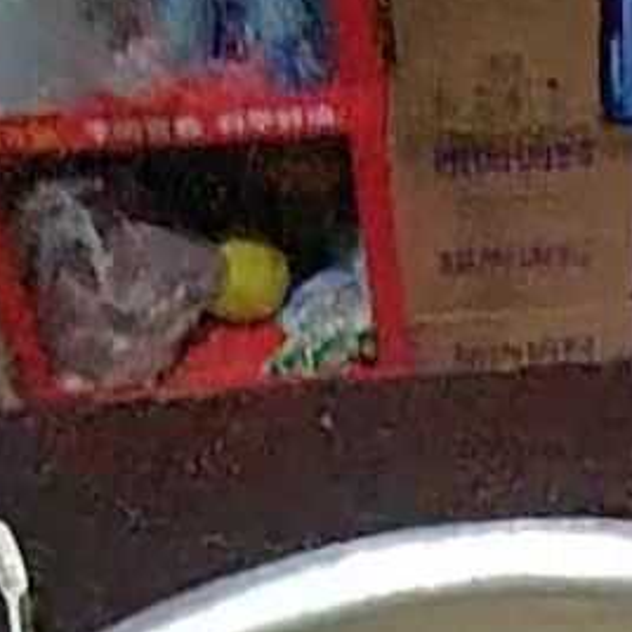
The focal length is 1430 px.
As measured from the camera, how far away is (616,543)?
54.1 centimetres

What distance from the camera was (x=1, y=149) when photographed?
1472 millimetres

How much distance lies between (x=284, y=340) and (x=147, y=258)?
0.193m

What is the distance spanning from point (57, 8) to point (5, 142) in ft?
0.576

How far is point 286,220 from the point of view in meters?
1.662

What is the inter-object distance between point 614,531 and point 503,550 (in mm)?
43

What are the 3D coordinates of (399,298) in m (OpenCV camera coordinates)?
(0.094, -0.020, 1.604)

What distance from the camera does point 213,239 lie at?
1.658 metres

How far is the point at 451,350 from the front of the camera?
164.3cm

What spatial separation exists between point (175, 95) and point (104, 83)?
0.228 feet

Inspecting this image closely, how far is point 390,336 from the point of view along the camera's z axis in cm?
160.4

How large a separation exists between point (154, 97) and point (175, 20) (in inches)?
3.10

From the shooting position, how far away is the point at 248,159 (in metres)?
1.590

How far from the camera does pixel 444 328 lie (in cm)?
163.0

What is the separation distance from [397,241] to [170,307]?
28.1 cm

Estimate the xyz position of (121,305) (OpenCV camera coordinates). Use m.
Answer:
(-0.215, -0.012, 1.623)

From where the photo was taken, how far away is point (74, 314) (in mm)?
1630

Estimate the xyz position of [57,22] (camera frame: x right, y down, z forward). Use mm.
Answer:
(-237, -271, 1351)
